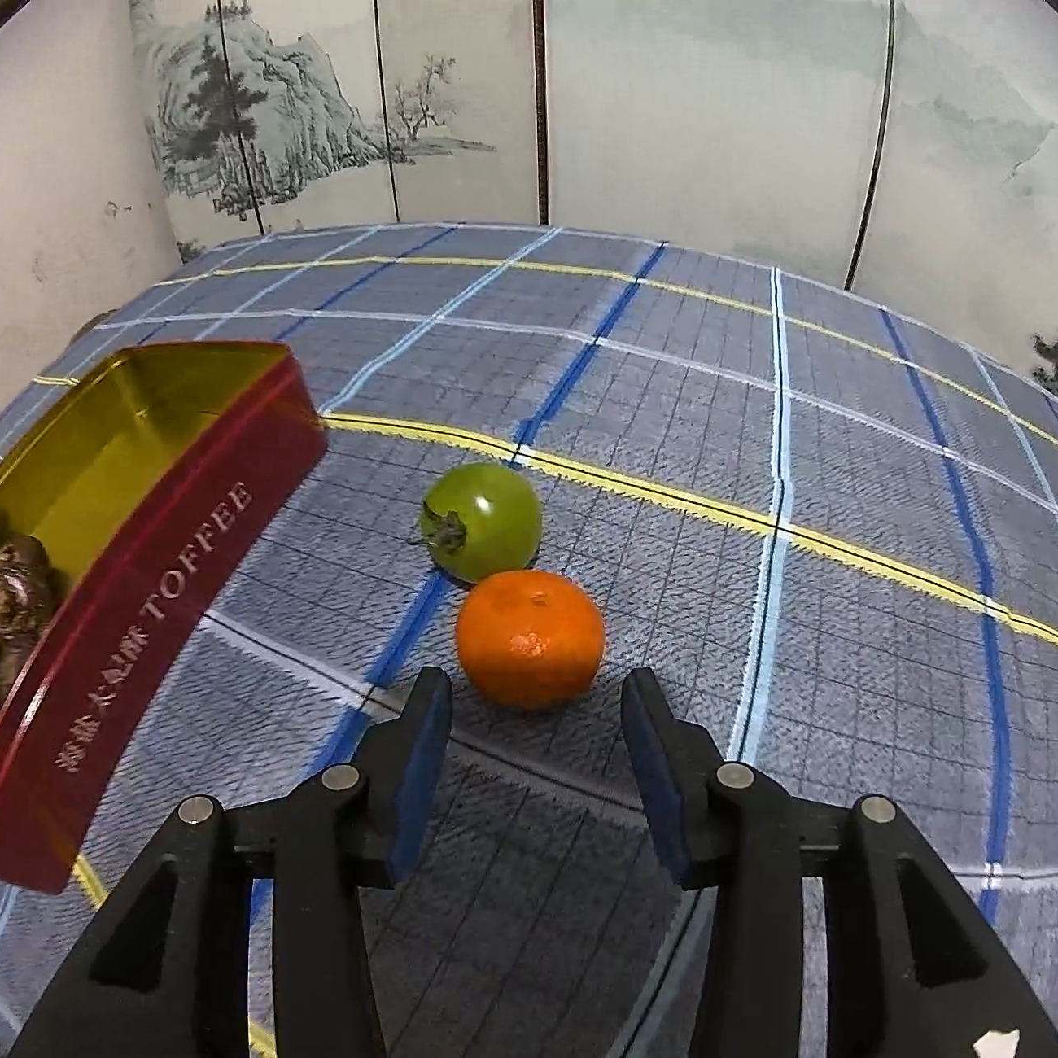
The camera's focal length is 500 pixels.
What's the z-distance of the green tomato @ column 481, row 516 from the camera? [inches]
5 inches
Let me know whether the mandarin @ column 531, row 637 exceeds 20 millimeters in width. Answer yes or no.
yes
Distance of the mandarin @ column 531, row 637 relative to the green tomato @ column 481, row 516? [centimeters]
4 centimeters
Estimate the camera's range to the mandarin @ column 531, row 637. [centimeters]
11 centimeters
